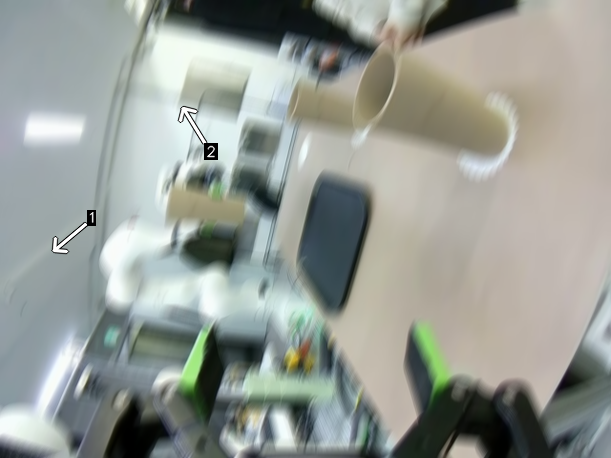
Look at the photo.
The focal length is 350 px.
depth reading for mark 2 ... 13 ft.
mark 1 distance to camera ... 9 ft.
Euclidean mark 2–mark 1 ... 8 ft.
